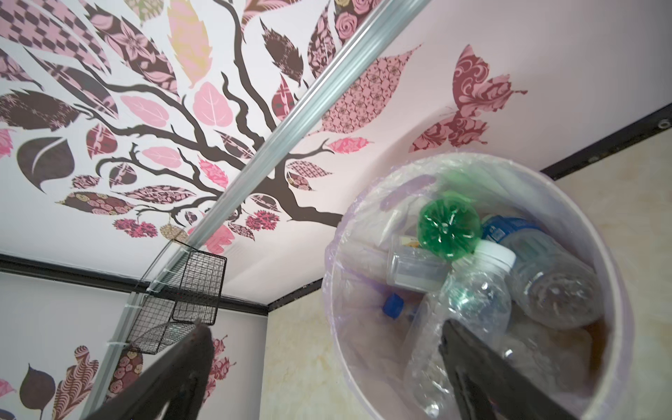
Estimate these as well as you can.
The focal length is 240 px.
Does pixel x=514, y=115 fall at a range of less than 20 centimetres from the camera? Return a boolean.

False

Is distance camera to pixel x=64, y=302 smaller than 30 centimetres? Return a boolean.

False

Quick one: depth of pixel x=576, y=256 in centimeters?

Pixel x=576, y=256 sits about 21.5 centimetres away.

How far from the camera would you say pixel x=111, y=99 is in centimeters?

The camera is 32.3 centimetres from pixel x=111, y=99.

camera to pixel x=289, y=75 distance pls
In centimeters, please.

Depth: 32.1 centimetres.

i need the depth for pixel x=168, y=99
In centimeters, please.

About 33.0 centimetres.

